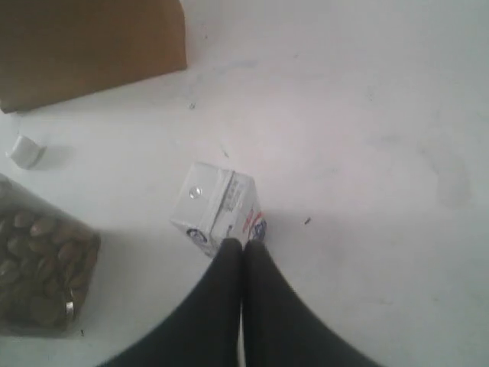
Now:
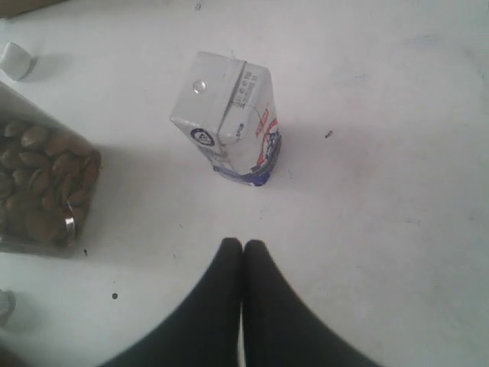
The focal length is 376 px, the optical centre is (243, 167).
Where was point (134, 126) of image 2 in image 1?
[132, 211]
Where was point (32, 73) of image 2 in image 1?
[40, 162]
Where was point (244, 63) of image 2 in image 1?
[233, 172]
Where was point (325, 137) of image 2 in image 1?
[305, 223]
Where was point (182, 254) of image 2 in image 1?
hidden
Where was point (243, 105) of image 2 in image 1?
[231, 209]
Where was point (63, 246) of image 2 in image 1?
[62, 330]
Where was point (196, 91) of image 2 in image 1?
[192, 196]
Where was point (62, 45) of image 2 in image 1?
[69, 136]
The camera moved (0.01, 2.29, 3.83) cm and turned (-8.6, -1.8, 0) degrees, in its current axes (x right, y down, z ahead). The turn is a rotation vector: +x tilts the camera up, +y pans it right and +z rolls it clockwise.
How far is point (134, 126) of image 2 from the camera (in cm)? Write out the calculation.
In image 1: (132, 211)
Lens distortion: small
Corrected for the turn = (132, 211) rotated by (8.6, 1.8, 0) degrees = (145, 154)
Parallax in y = 154 − 126 = 28 px
Pixels from centre = 154 − 167 = -13 px
Depth = (focal length × move down − pixels from centre × move ahead) / parallax = (376 × 2.29 − (-13) × 3.83) / 28 = (861.04 − (-49.79)) / 28 = 910.83 / 28 = 32.5 cm
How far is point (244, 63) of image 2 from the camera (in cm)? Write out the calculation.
In image 1: (233, 172)
Lens distortion: small
Corrected for the turn = (233, 172) rotated by (8.6, 1.8, 0) degrees = (245, 115)
Parallax in y = 115 − 63 = 52 px
Pixels from centre = 115 − 167 = -52 px
Depth = (focal length × move down − pixels from centre × move ahead) / parallax = (376 × 2.29 − (-52) × 3.83) / 52 = (861.04 − (-199.16)) / 52 = 1060.2 / 52 = 20.4 cm
